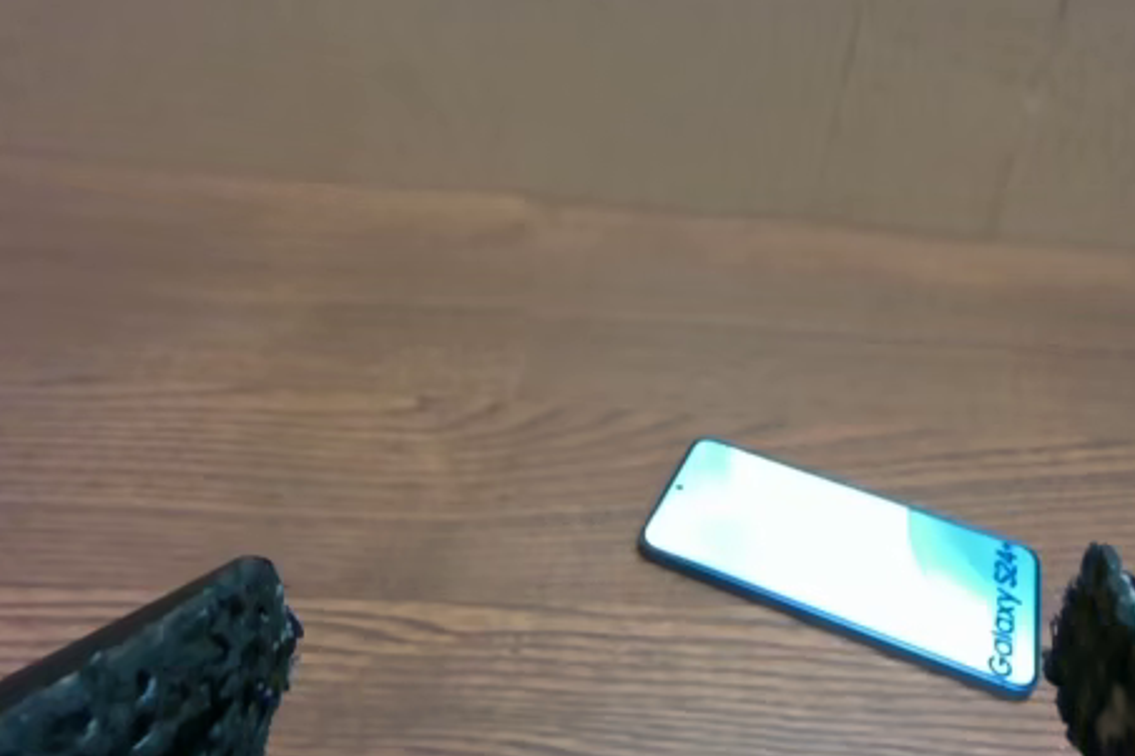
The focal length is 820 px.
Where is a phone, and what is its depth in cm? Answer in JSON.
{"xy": [877, 568], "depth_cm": 33.2}
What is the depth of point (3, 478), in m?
0.33
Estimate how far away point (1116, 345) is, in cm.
53.4
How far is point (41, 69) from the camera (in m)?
0.56
